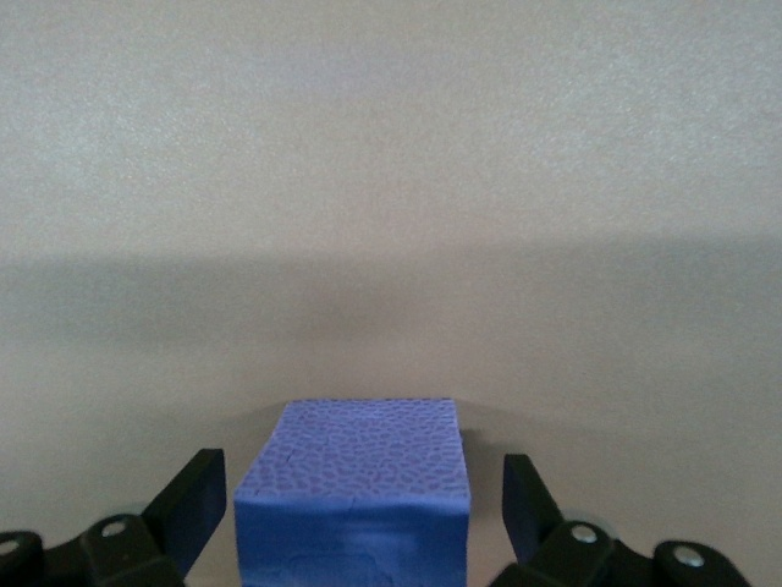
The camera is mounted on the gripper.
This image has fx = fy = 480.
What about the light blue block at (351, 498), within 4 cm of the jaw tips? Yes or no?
no
